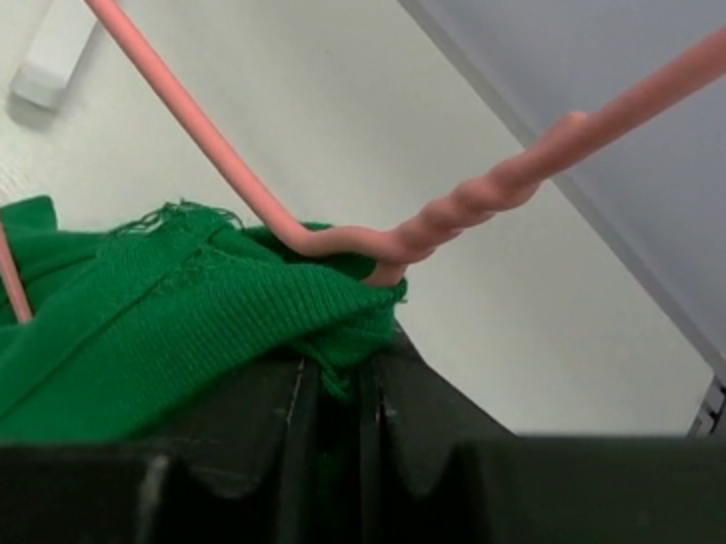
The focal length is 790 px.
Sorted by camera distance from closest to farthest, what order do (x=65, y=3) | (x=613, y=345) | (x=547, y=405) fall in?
(x=65, y=3)
(x=547, y=405)
(x=613, y=345)

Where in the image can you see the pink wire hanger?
(147, 59)

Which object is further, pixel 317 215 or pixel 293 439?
pixel 317 215

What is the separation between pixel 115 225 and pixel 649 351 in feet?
1.507

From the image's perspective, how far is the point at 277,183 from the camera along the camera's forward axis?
54.6cm

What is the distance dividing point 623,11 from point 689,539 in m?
0.601

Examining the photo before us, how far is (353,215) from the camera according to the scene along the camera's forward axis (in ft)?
1.873

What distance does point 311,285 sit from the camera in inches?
4.39

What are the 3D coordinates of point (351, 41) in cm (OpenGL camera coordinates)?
(-1.0, 18.2, -60.8)

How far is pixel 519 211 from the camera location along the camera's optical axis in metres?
0.652

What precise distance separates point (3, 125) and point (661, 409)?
0.555 m

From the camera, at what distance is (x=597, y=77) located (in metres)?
0.622

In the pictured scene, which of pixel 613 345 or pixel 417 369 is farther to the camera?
pixel 613 345

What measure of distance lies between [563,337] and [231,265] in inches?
21.92

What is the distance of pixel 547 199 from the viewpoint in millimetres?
671

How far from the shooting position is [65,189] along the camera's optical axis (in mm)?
472

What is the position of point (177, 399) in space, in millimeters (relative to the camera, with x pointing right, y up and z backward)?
(-26, -18, -113)

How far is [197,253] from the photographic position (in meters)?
0.125
